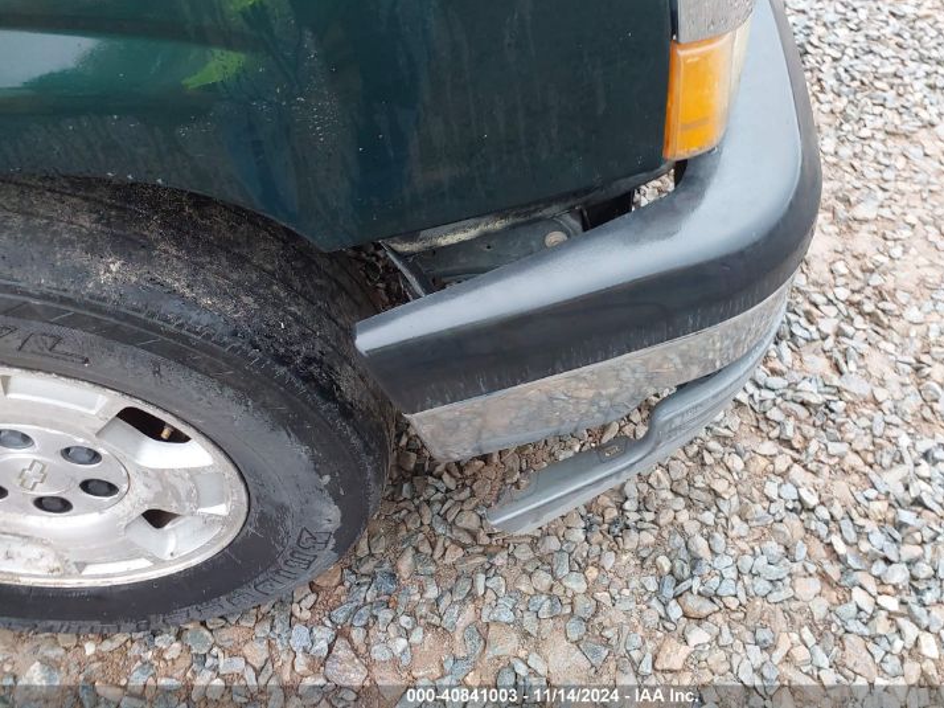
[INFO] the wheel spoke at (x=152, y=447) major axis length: 0.4 feet.
